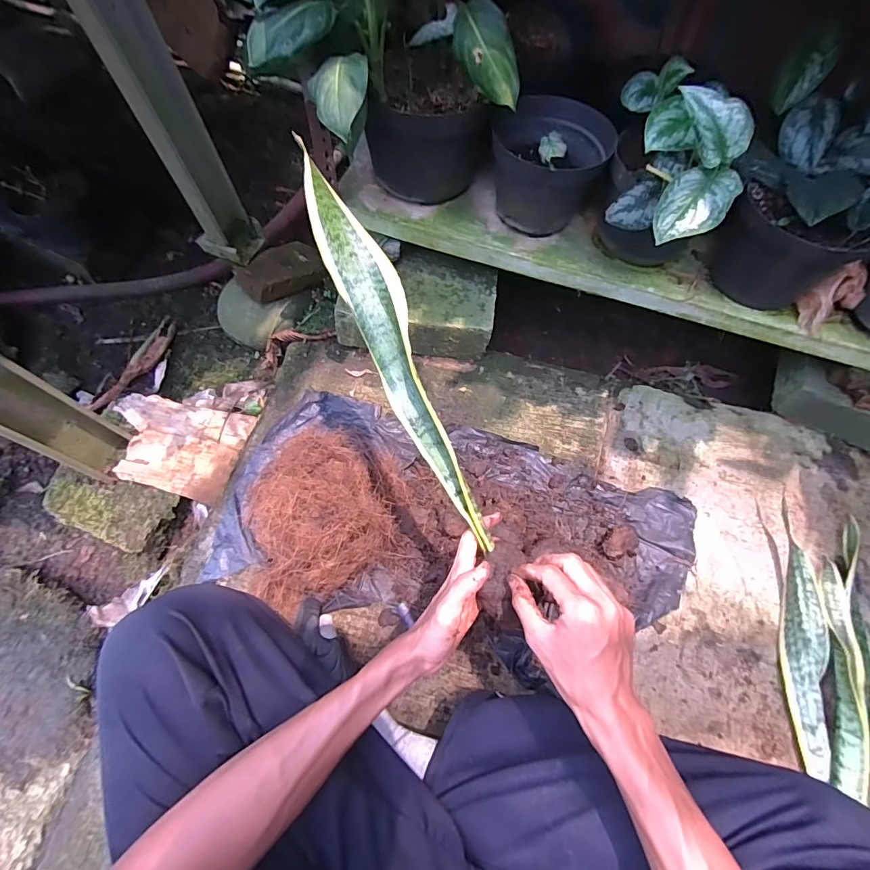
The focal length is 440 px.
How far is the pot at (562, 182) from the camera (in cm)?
63.7
